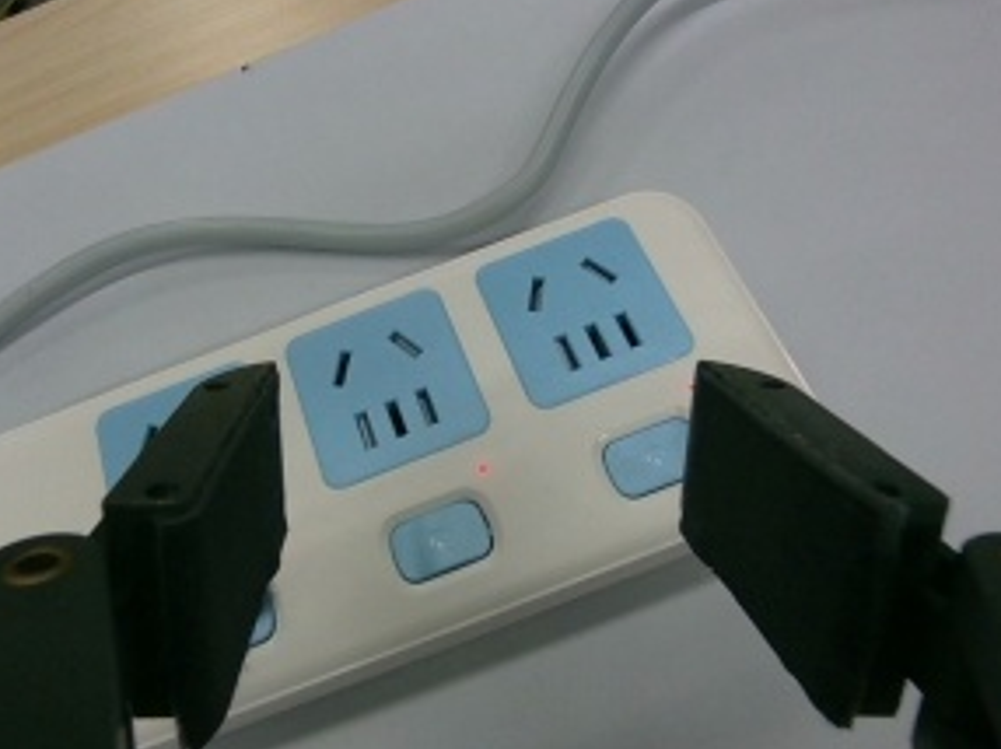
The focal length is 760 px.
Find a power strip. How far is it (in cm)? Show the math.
Location: (488, 383)
Opposite edges: (321, 313), (447, 643)
Apparent size = √((447 - 321)² + (643 - 313)²) = 353 px
Actual size ≈ 7.0 cm
Distance from the camera = focal length × actual size / apparent size = 760 × 7.0 / 353 = 15.1 cm
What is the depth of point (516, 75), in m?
0.219
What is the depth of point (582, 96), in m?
0.196
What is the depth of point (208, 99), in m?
0.232
